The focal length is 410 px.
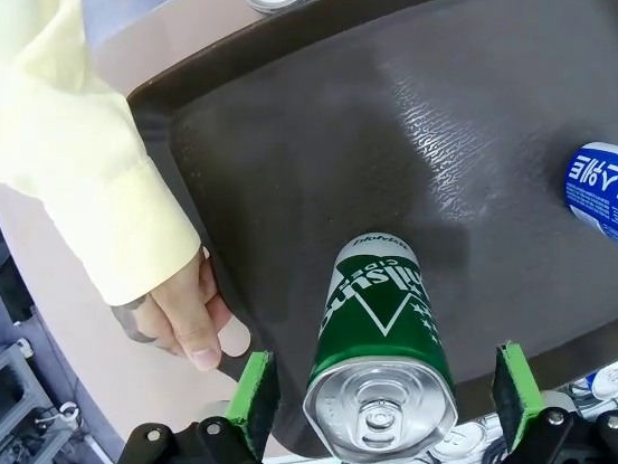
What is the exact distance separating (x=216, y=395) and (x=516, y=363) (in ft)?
1.590

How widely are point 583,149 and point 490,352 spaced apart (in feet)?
0.498

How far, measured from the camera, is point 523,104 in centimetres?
20.7

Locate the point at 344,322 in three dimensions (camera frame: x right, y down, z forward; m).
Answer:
(0.012, 0.030, 0.131)

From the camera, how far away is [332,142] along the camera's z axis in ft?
0.757

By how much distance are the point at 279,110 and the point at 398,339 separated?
15.9cm

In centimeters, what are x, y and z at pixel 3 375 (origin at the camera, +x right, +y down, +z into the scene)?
(-163.7, 75.3, 162.5)

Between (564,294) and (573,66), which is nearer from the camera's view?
(573,66)

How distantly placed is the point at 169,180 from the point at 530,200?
22.5 centimetres

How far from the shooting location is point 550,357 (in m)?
0.246

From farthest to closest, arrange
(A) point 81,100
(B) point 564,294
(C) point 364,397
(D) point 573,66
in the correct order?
(B) point 564,294, (D) point 573,66, (A) point 81,100, (C) point 364,397

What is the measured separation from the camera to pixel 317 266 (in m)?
0.256

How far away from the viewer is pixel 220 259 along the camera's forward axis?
262mm

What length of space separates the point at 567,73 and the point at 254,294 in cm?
24.7

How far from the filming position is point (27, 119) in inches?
6.20

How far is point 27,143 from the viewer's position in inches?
6.35

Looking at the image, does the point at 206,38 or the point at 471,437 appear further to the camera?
the point at 206,38

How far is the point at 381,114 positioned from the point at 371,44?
0.135ft

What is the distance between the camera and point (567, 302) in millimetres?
239

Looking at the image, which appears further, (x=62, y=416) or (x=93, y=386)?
(x=62, y=416)

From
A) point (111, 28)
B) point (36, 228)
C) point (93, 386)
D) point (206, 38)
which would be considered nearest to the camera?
point (206, 38)

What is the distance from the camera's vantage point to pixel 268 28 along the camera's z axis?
7.62 inches

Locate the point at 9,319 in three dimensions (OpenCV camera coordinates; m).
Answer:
(-1.649, 0.471, 1.758)
